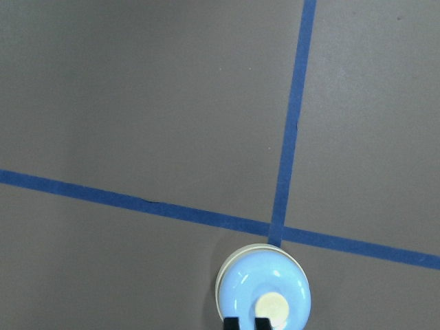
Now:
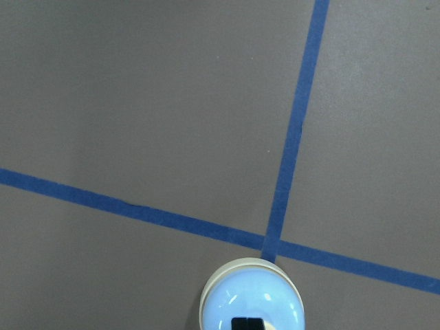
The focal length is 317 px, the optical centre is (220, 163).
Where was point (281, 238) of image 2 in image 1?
[285, 225]
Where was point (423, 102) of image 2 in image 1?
[402, 98]
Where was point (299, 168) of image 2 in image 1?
[297, 161]
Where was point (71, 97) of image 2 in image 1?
[92, 110]
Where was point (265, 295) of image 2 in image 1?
[274, 271]
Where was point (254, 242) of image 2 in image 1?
[261, 229]
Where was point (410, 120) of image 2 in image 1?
[391, 115]
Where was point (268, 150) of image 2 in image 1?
[268, 147]
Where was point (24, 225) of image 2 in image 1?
[54, 225]
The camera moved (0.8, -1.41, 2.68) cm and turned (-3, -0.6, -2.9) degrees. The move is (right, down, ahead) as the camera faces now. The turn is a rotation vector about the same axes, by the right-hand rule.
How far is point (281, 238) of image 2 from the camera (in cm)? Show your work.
In image 1: (285, 225)
Lens distortion: small
Corrected for the turn = (285, 225) rotated by (3, 0.6, 2.9) degrees = (285, 211)
Disparity in y = 211 − 238 = -27 px
Pixels from centre = 211 − 163 = 48 px
Depth = (focal length × move down − pixels from centre × move ahead) ÷ disparity = (317 × (-1.41) − 48 × 2.68) ÷ (-27) = (-446.97 − 128.64) ÷ (-27) = -575.61 ÷ (-27) = 21.3 cm
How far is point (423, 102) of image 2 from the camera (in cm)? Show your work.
In image 1: (402, 98)
Lens distortion: small
Corrected for the turn = (402, 98) rotated by (3, 0.6, 2.9) degrees = (412, 90)
Disparity in y = 90 − 102 = -12 px
Pixels from centre = 90 − 163 = -73 px
Depth = (focal length × move down − pixels from centre × move ahead) ÷ disparity = (317 × (-1.41) − (-73) × 2.68) ÷ (-12) = (-446.97 − (-195.64)) ÷ (-12) = -251.33 ÷ (-12) = 20.9 cm
